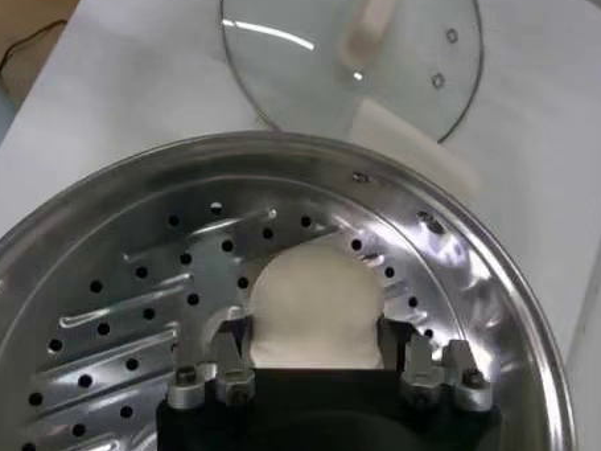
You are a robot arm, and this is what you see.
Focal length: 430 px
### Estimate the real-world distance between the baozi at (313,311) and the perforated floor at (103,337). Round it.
about 5 inches

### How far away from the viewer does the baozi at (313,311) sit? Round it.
about 9 inches

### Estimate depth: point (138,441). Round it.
about 10 inches

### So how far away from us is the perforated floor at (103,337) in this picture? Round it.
about 10 inches

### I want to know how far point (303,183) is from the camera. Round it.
about 10 inches

